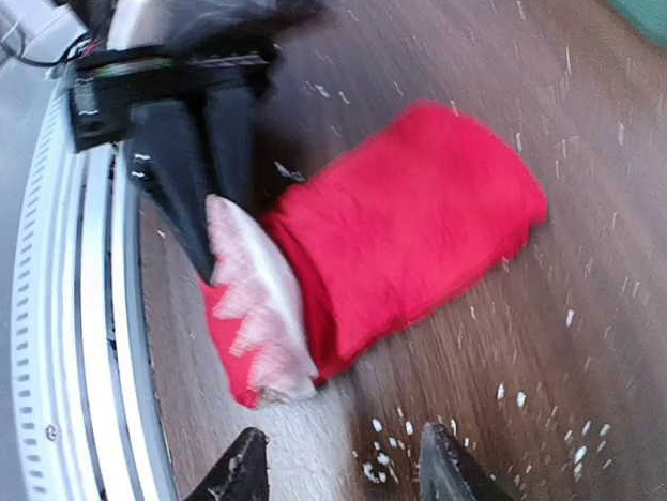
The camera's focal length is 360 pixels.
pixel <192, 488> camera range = 5.5 inches.
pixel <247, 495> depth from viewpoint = 3.0 inches.
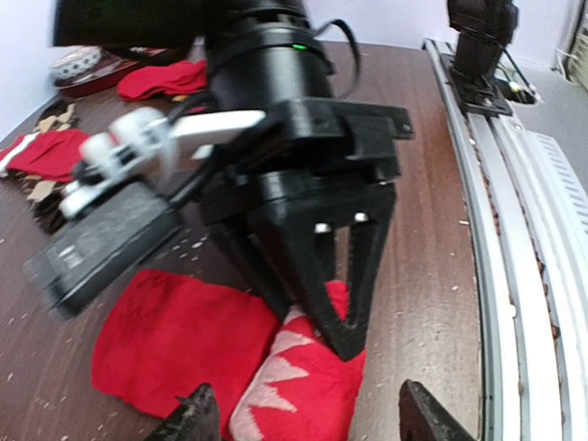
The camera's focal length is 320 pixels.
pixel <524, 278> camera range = 6.9 inches.
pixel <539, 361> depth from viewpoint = 5.3 inches.
